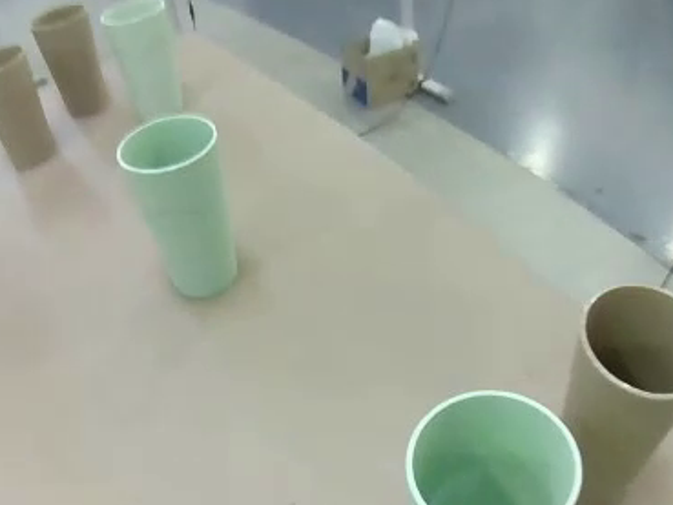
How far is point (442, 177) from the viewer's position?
2.271 meters

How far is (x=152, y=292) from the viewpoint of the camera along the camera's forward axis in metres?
0.643

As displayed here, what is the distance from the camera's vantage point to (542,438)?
329 mm

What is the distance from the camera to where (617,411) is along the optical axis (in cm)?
34.6

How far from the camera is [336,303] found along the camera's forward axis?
2.017 feet

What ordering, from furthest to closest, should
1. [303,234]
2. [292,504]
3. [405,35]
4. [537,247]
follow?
1. [405,35]
2. [537,247]
3. [303,234]
4. [292,504]

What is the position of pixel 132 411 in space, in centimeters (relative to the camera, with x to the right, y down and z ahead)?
(-17.7, 13.7, 53.5)

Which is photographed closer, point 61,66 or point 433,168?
point 61,66

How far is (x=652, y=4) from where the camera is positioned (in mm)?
3535

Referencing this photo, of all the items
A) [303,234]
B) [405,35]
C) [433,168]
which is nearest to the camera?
[303,234]

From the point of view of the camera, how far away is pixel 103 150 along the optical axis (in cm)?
86.4

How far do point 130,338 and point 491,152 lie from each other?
1.997m

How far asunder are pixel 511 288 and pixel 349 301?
157 millimetres

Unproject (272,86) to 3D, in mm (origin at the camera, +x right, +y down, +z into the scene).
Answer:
(-90, -248, 950)

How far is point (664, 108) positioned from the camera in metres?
2.605

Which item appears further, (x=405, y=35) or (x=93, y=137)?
(x=405, y=35)

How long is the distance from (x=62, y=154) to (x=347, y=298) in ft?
1.659

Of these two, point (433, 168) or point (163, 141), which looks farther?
point (433, 168)

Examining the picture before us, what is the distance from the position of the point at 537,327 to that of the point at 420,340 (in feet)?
0.361

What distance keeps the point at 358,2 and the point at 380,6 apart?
13.9 cm

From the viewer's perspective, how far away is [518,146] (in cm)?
240.0

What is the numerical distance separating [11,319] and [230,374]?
0.873 feet

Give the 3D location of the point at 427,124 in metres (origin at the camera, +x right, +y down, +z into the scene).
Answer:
(0.363, -0.506, 2.537)
